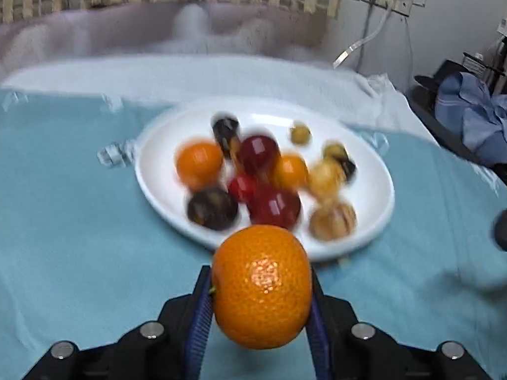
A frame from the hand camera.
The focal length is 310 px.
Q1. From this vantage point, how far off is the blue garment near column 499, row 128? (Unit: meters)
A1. 0.812 m

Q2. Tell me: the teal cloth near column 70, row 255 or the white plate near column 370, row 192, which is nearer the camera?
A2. The teal cloth

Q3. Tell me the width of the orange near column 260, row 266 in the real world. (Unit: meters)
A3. 0.034 m

